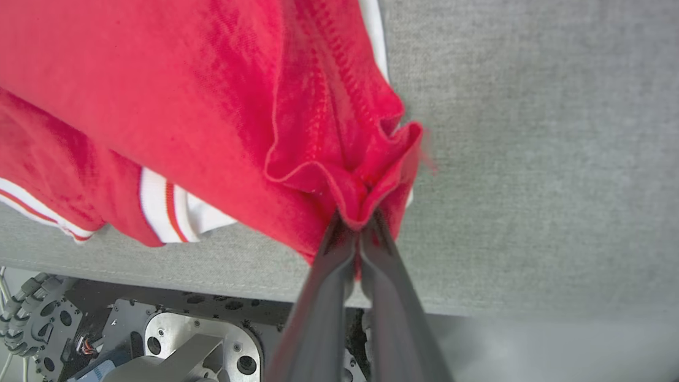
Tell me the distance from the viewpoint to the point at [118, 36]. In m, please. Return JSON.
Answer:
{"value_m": 0.114}
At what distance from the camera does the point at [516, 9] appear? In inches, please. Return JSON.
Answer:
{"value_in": 3.7}
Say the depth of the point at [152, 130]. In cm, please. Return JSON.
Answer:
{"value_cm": 11.8}
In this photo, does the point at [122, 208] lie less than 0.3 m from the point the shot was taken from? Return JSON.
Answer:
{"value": true}
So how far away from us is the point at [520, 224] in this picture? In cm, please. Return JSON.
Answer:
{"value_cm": 11.0}
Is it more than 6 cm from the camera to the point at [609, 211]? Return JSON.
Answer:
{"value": true}
